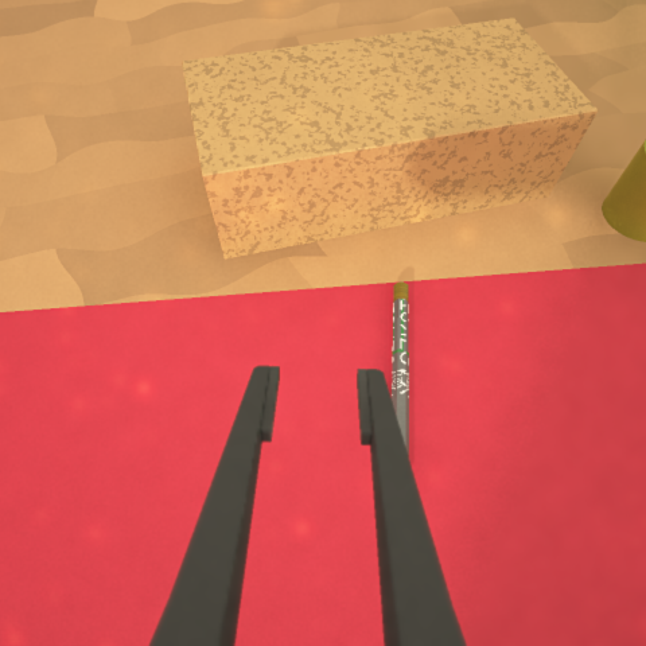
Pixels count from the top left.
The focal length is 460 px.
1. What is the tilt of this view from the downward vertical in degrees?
31 deg
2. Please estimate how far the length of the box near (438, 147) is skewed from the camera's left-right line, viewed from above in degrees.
15 deg
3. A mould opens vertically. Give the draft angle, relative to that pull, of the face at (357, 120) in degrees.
90 deg
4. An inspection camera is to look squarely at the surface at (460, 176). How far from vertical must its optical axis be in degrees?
90 deg
